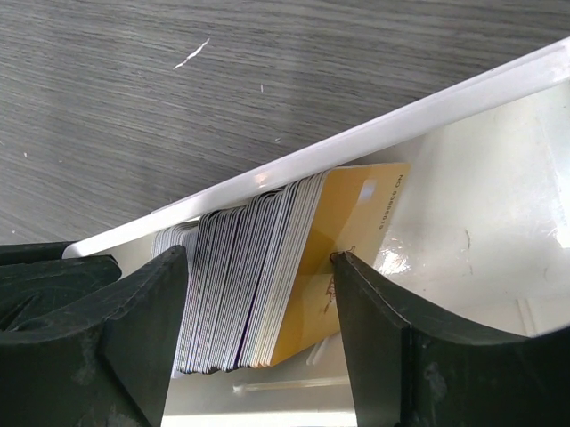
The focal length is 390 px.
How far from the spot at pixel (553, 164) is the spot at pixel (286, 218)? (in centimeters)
About 10 centimeters.

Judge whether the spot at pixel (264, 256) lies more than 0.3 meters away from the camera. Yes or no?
No.

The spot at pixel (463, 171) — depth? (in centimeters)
About 16 centimeters.

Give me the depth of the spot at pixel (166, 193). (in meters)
About 0.22 meters.

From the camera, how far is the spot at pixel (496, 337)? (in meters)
About 0.07 meters.

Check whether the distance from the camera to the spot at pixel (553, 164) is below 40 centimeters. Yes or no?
Yes.

